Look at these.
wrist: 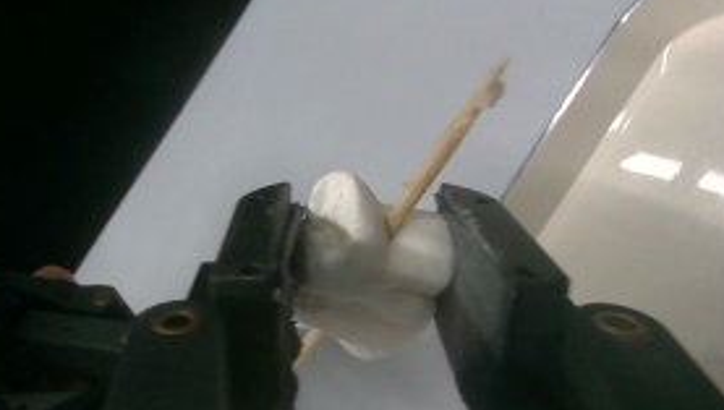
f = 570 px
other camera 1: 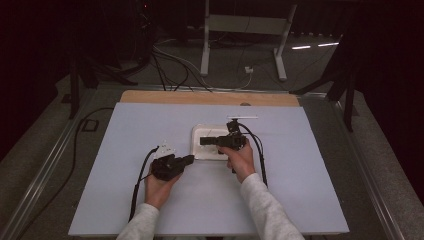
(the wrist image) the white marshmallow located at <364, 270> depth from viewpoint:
9.8cm
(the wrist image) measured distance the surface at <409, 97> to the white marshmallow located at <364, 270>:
18.6cm
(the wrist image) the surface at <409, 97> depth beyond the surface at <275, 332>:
19.6cm
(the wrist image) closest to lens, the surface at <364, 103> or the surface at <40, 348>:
the surface at <40, 348>
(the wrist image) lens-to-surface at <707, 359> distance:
15.1cm
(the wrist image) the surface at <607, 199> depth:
18.6cm
